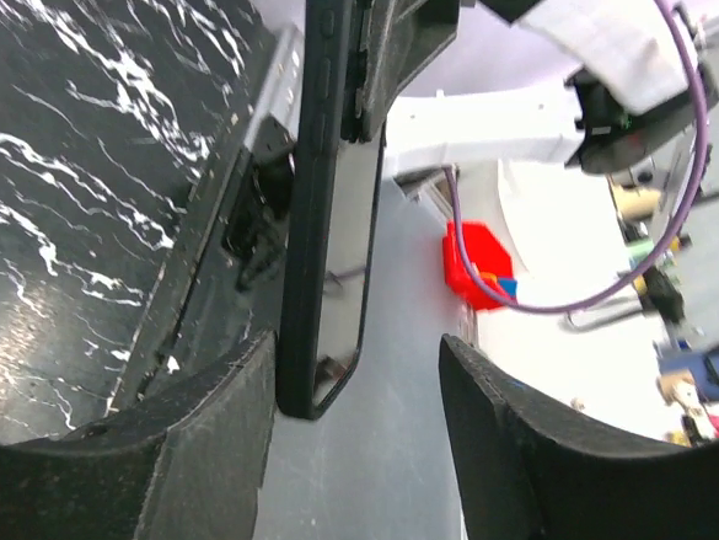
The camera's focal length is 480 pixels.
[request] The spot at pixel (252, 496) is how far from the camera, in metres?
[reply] About 0.116 m.
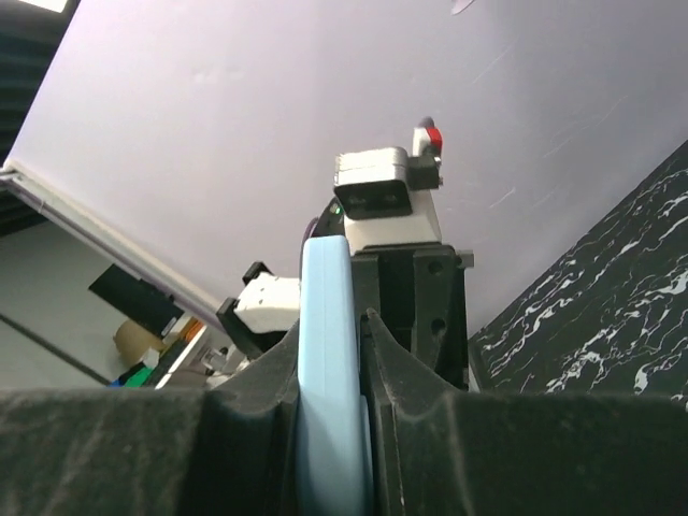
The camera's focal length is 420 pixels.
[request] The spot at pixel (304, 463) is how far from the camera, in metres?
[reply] About 0.074 m.
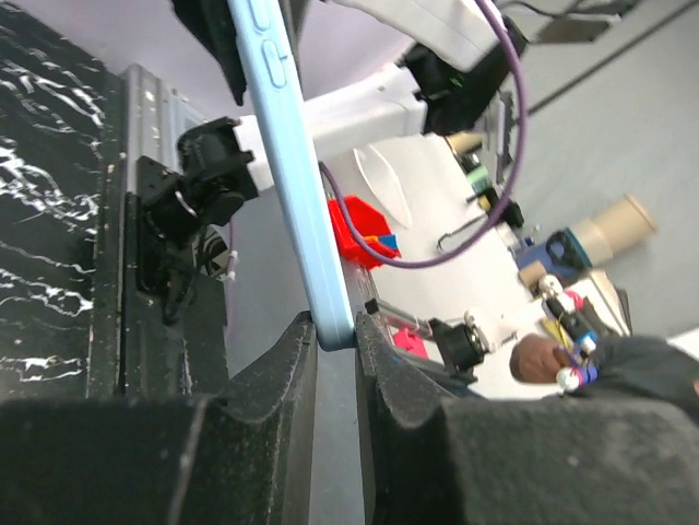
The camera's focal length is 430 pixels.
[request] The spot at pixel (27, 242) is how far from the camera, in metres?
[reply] About 0.362 m.
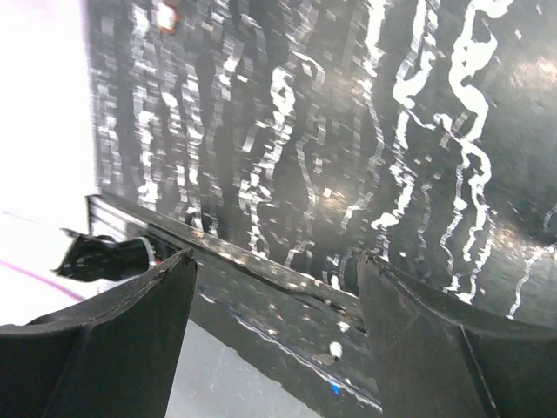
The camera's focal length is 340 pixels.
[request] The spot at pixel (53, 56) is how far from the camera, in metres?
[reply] About 0.669 m.
